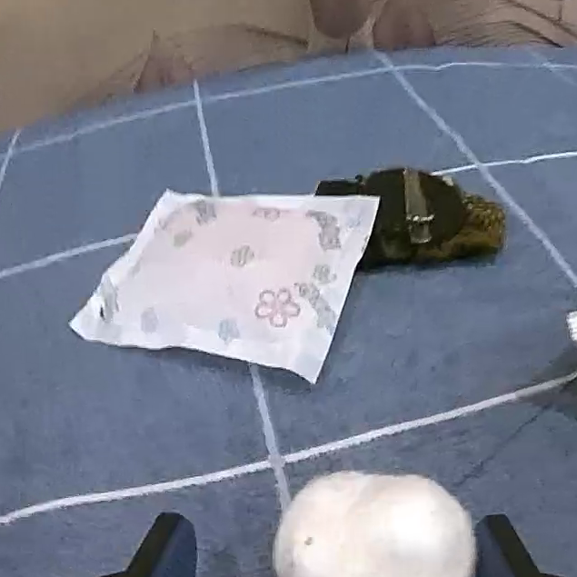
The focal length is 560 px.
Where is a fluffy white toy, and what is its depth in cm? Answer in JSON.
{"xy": [373, 554], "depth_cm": 10.3}
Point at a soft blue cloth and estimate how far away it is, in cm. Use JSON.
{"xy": [4, 460], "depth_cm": 15.6}
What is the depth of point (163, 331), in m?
0.178
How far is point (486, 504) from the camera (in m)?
0.144
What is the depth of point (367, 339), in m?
0.183
